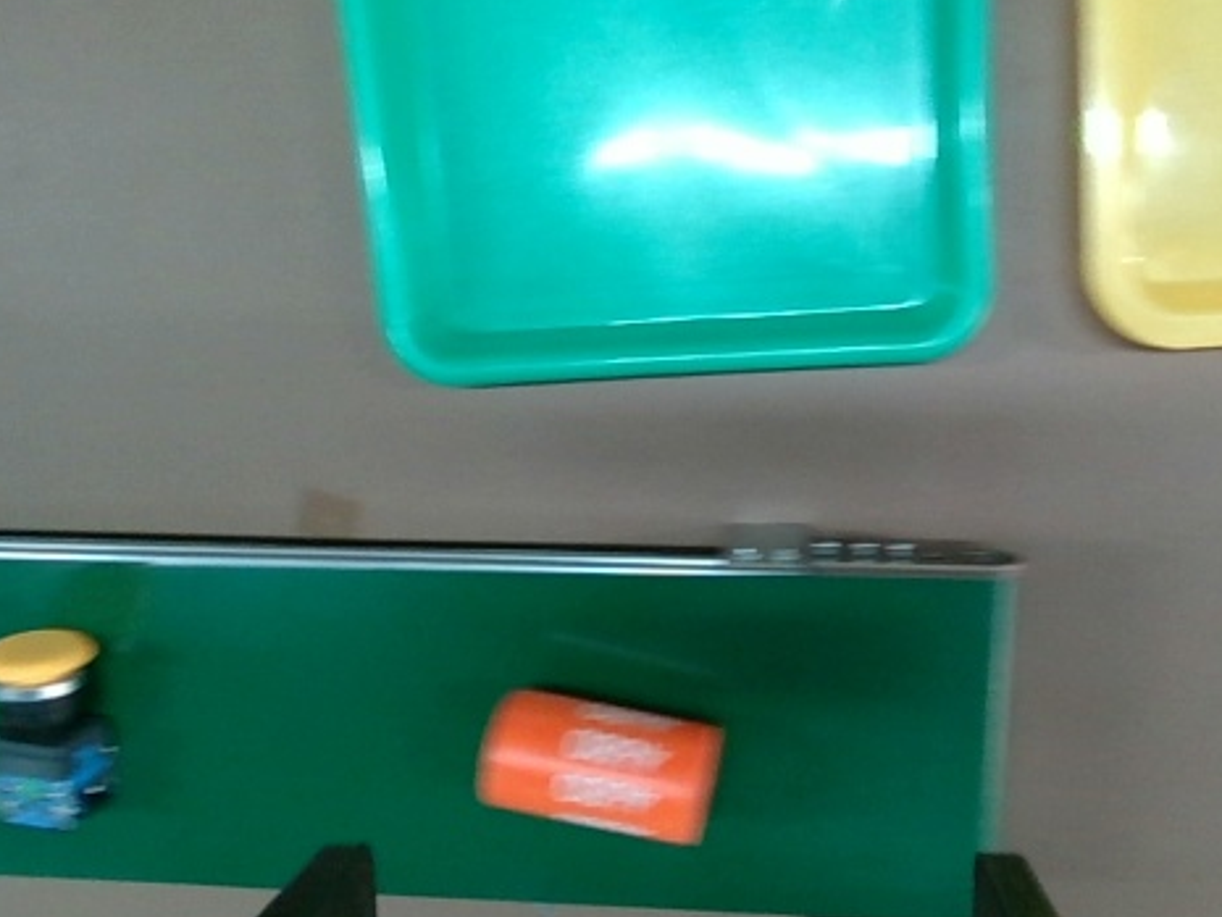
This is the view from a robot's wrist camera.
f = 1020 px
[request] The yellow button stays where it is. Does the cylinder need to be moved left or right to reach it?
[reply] left
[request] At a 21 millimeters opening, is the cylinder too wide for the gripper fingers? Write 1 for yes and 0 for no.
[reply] 1
